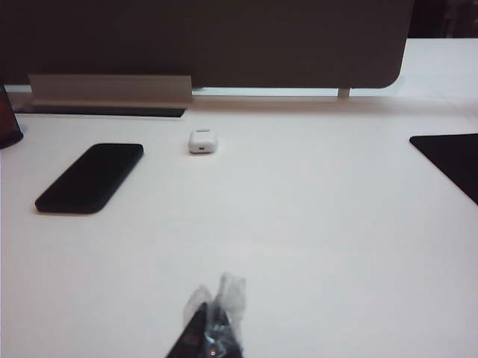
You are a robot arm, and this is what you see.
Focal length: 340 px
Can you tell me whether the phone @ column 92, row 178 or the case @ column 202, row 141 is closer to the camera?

the phone

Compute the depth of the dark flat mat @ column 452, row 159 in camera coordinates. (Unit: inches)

approximately 19 in

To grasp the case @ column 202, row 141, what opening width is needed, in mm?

approximately 43 mm

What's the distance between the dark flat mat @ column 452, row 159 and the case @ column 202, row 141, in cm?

approximately 35 cm

